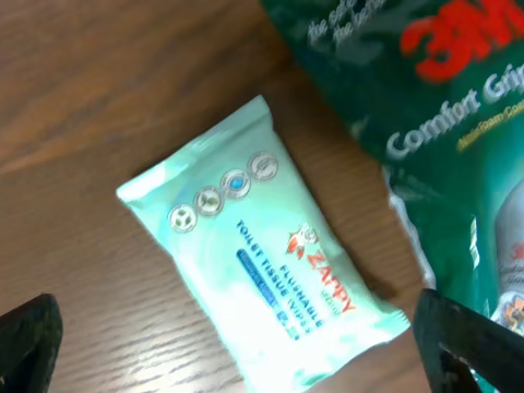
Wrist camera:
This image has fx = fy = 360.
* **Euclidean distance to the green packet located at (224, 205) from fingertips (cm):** 9.2
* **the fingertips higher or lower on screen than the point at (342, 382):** higher
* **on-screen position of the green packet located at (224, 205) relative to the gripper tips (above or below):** above
